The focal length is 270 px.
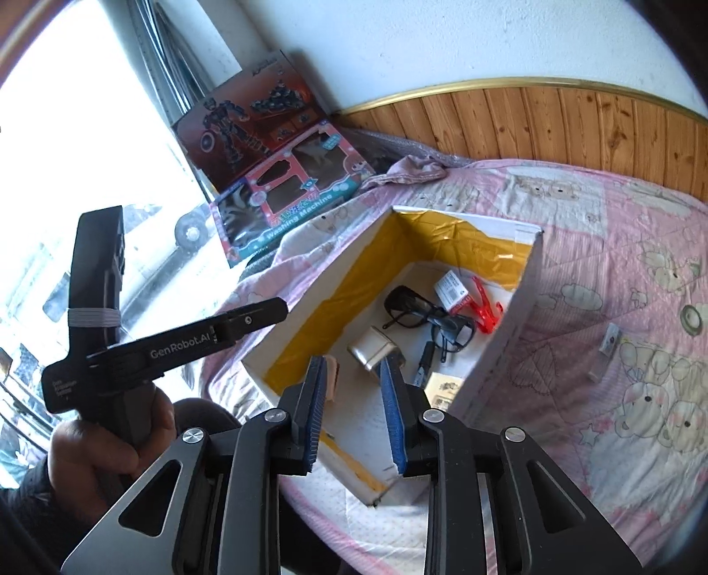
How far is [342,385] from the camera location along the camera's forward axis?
1.181 feet

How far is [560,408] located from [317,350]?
0.323m

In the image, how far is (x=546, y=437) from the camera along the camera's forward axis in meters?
0.199

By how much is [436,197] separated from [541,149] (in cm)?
30.8

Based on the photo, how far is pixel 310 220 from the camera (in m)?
0.662

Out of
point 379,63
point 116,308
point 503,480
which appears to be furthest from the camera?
point 379,63

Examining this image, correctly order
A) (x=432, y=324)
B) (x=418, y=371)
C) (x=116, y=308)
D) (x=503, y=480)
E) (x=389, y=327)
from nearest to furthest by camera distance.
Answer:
(x=503, y=480) < (x=116, y=308) < (x=418, y=371) < (x=432, y=324) < (x=389, y=327)

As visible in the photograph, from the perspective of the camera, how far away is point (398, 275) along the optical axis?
1.464ft

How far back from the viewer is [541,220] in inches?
15.70

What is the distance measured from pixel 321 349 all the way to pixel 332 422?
10.5cm

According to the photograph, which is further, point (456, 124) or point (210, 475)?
point (456, 124)

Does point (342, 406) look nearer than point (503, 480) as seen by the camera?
No

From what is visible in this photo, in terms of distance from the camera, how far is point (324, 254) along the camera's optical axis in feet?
2.011

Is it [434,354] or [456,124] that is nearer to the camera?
[434,354]

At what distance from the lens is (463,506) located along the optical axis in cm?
4.3

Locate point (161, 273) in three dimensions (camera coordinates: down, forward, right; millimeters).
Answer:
(-302, 3409, -2860)

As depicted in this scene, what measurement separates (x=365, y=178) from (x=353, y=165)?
2.29 inches

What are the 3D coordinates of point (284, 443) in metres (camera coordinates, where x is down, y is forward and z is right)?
(0.045, 0.072, -0.020)

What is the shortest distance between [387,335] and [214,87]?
113.9cm

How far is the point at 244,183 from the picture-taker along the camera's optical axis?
2.572ft

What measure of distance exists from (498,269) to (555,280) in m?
0.097

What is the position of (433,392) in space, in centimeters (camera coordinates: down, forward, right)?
(10.9, 27.5, 9.1)

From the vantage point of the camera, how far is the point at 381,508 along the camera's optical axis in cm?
22.2
